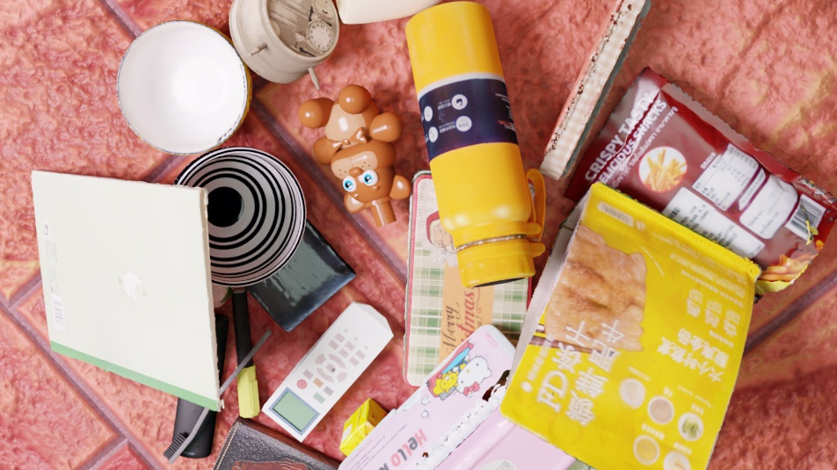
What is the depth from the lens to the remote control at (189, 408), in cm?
78.5
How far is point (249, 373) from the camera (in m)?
0.771
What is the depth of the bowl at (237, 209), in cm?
71.2
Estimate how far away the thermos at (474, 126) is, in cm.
67.7
